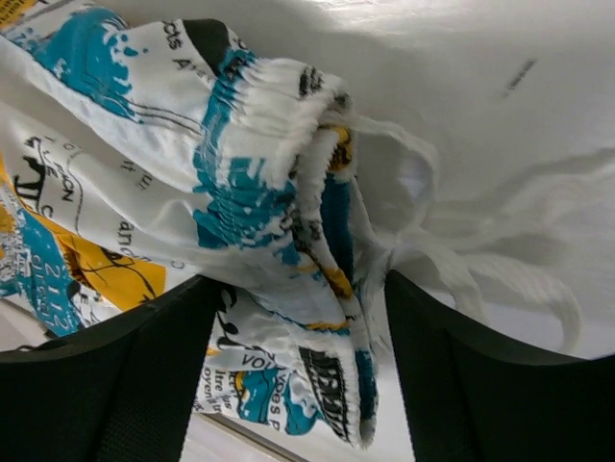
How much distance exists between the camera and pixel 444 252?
0.128 meters

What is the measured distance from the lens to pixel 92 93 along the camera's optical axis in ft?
0.322

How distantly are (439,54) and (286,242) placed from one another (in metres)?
0.061

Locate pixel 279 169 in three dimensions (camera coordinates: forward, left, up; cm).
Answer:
(8.6, 0.8, 1.3)

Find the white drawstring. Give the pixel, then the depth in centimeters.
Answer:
[501,260], 11.9 centimeters

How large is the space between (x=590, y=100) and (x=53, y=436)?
0.402ft

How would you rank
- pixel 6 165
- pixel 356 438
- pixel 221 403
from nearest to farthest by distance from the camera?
1. pixel 6 165
2. pixel 356 438
3. pixel 221 403

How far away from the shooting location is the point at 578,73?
3.21 inches

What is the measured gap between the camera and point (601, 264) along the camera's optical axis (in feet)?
0.341

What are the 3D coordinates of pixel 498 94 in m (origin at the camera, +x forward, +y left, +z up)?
(0.092, -0.045, 0.033)

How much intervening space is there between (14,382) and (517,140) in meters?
0.111

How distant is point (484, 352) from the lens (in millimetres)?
71

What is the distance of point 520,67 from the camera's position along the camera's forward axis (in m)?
0.086

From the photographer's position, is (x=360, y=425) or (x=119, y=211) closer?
(x=119, y=211)

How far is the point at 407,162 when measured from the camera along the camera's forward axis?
0.115 m

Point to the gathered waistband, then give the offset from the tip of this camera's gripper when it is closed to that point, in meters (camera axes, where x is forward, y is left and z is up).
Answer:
(307,144), offset (-0.063, -0.004, 0.038)

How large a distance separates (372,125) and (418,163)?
1.8 centimetres

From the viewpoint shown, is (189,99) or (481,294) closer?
(189,99)

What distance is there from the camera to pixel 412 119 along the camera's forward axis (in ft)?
0.348
